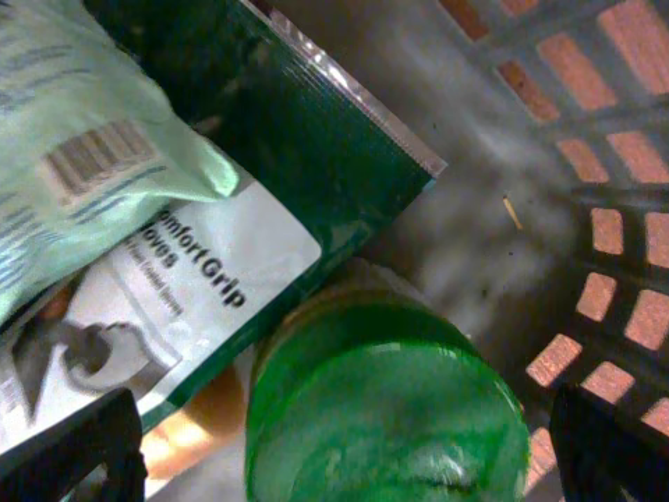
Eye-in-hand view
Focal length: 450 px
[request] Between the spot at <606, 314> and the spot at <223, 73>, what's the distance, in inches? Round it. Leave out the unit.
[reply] 6
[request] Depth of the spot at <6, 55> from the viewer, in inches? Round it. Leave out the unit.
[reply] 5
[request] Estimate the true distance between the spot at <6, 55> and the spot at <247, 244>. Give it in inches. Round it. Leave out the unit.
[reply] 3
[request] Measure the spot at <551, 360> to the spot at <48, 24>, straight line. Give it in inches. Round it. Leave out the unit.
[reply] 8
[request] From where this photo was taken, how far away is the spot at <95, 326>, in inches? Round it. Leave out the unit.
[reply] 5
